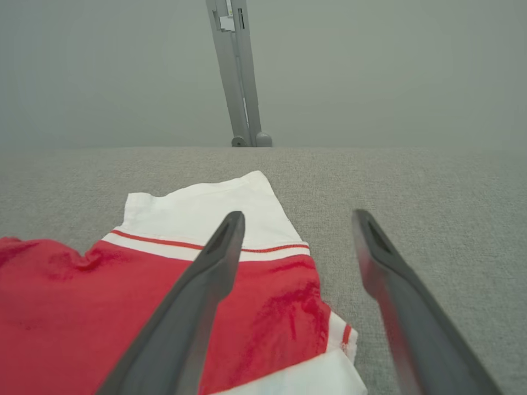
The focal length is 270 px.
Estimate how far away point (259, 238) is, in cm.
21.8
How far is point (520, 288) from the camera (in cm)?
18.4
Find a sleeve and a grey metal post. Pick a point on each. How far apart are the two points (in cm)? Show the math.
Sleeve: pixel (200, 214), depth ≈ 24.7 cm
Grey metal post: pixel (236, 72), depth ≈ 56.1 cm
Difference in the image plane ≈ 27.7 cm
Depth difference = 56.1 - 24.7 = 31.4 cm
Distance = √(difference in the image plane² + depth difference²) = √(27.7² + 31.4²) = 41.9 cm
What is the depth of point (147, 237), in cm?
22.4
